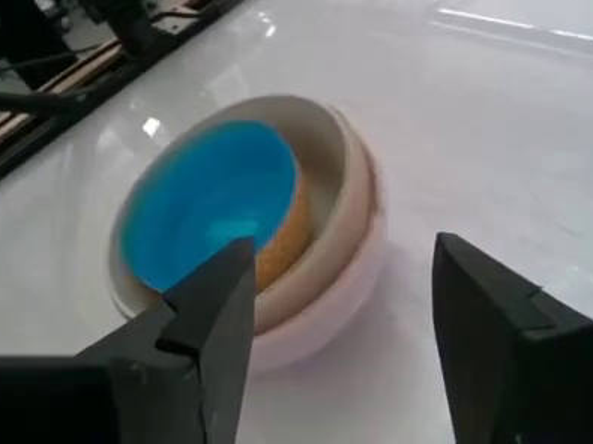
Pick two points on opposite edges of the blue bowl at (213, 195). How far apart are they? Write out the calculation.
True span ≈ 12.0 cm
Edges: (121, 238), (295, 163)
Apparent span = sqrt((295 - 121)^2 + (238 - 163)^2) = 189 px
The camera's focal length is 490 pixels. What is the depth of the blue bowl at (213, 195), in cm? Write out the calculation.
Depth = focal length * true span / apparent span = 490 * 12.0 / 189 = 31.1 cm
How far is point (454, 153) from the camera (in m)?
0.368
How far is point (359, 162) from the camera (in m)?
0.265
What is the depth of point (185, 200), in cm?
33.2
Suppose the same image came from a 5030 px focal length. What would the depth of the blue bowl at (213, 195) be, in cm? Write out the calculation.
Depth = focal length * true span / apparent span = 5030 * 12.0 / 189 = 319.4 cm
